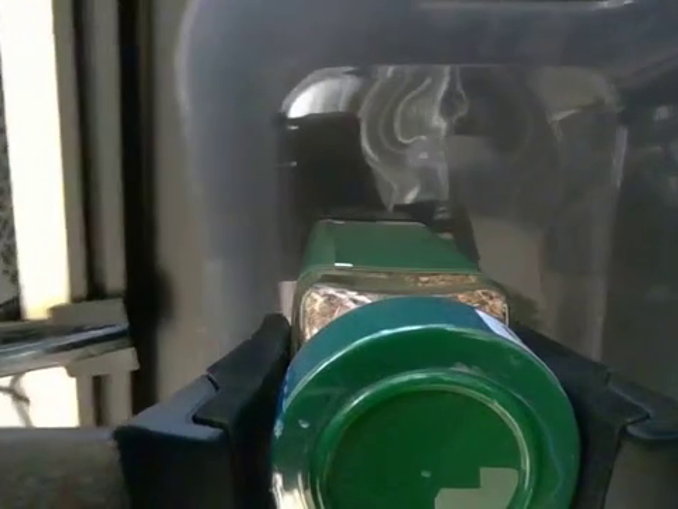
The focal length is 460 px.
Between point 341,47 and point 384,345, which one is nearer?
point 384,345

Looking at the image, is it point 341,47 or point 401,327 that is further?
point 341,47

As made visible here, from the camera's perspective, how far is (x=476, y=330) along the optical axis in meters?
0.061

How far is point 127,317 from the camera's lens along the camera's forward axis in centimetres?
15.2

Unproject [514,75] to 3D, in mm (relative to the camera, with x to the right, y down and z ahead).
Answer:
(62, -63, 159)

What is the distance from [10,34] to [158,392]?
129 mm

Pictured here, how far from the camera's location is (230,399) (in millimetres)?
65

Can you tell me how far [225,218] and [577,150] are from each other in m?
0.131

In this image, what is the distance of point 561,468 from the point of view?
62 mm

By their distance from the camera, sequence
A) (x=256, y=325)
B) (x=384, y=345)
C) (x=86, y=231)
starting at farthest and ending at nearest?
(x=256, y=325), (x=86, y=231), (x=384, y=345)

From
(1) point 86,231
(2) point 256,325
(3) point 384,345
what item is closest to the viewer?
(3) point 384,345

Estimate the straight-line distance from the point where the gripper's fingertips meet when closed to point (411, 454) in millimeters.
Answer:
49

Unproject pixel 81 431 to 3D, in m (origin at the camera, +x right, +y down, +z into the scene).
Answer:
(-0.020, 0.014, 0.036)

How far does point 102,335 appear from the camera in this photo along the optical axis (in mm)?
147

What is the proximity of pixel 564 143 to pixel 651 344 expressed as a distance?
92 millimetres

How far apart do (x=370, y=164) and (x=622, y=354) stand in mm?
129

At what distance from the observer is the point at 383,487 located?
0.062 m

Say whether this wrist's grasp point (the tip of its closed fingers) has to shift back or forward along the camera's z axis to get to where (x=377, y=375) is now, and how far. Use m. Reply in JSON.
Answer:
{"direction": "back", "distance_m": 0.049}

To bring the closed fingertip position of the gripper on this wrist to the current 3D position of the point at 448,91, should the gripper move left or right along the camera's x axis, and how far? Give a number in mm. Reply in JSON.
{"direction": "right", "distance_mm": 27}

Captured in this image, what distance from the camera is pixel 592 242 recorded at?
0.173 meters

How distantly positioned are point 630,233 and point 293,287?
13.1 centimetres

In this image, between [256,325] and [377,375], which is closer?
[377,375]

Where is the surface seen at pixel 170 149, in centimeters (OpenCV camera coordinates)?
(-6.0, -3.7, 16.2)

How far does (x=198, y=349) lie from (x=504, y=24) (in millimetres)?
163

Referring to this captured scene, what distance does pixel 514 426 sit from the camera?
60 millimetres

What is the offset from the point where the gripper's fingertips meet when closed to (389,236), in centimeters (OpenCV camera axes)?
(0.1, -2.5, 0.9)

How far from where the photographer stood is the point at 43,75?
0.446 ft
